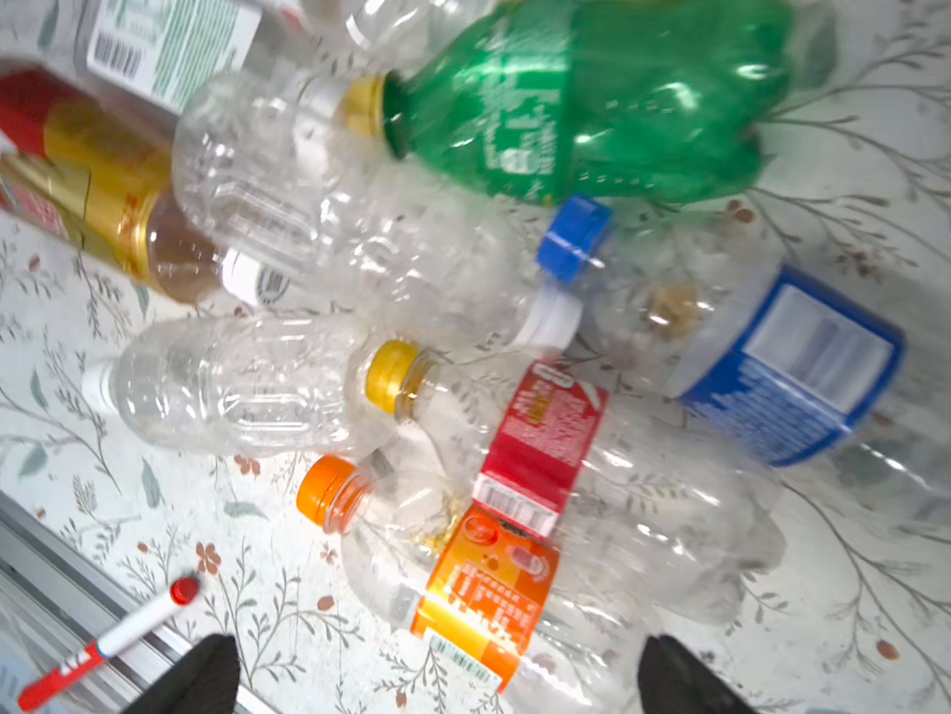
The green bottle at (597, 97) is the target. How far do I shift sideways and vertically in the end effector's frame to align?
right: 2.2 in, up: 4.1 in
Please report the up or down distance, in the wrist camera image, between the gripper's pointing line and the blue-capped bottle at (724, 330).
up: 1.6 in
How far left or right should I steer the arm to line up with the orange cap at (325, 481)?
left: 2.0 in
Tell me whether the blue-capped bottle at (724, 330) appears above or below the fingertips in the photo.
above
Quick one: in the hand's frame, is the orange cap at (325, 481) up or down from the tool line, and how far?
down: 1.4 in
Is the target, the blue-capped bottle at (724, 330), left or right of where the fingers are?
right
